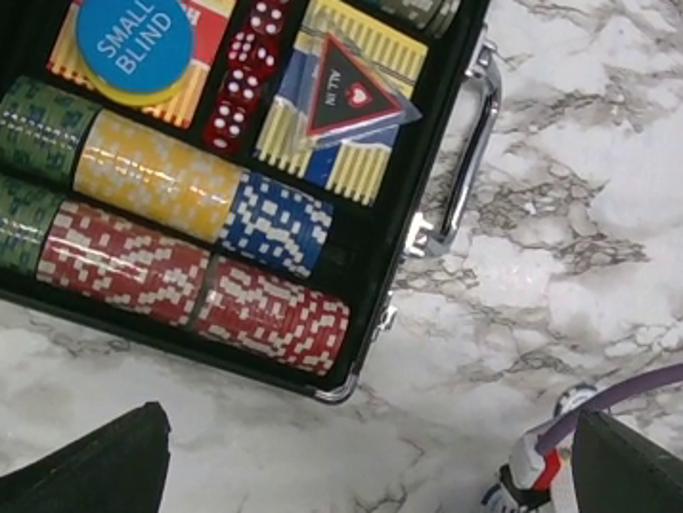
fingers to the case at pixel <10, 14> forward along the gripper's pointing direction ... 22.6 centimeters.
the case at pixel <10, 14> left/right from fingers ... 16.0 centimeters left.
